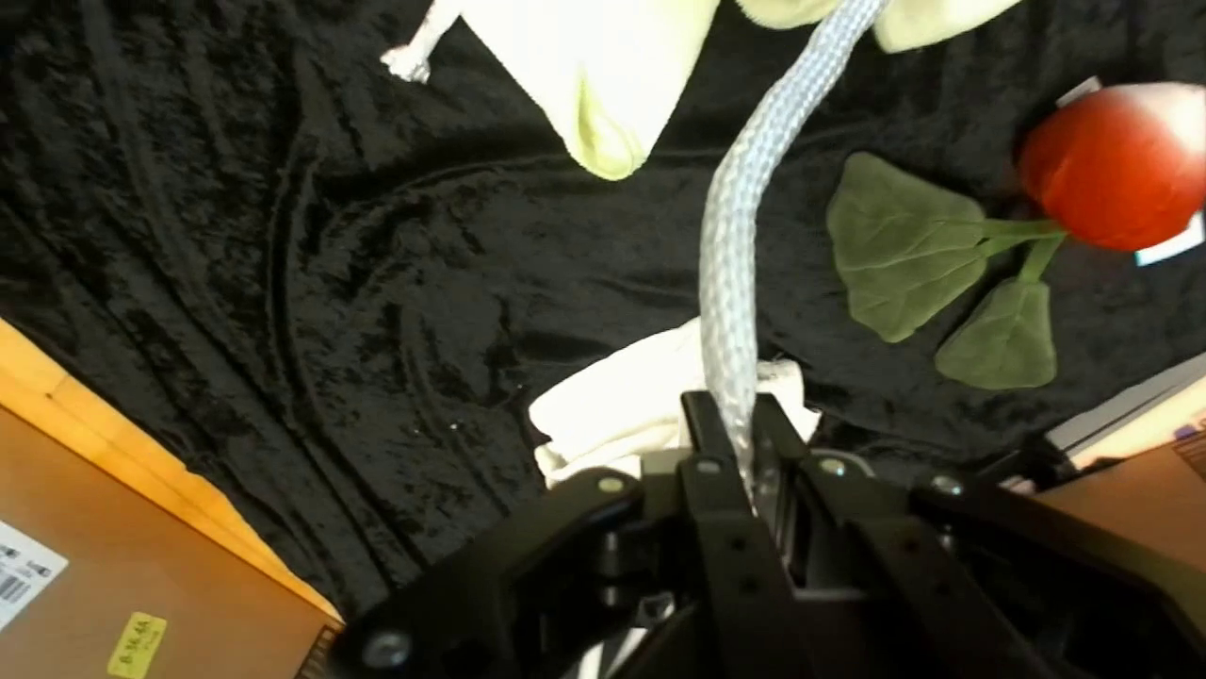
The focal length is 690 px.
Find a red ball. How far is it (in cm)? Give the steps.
Pixel: (1112, 166)
Opposite edges: (1112, 88), (1112, 248)
Apparent span = 248 - 88 = 160 px
True span: about 7.6 cm
Distance = focal length * true span / apparent span = 690 * 7.6 / 160 = 32.8 cm
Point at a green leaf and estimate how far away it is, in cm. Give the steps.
Pixel: (906, 227)
Opposite edges: (866, 325), (930, 183)
Apparent span = sqrt((930 - 866)^2 + (325 - 183)^2) = 156 px
True span: about 9.3 cm
Distance = focal length * true span / apparent span = 690 * 9.3 / 156 = 41.1 cm
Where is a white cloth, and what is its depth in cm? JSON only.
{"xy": [609, 413], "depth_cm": 47.5}
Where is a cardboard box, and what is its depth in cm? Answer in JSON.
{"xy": [153, 609], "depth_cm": 56.3}
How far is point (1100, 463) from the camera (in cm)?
46.4
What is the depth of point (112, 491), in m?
0.599
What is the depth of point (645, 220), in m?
0.423
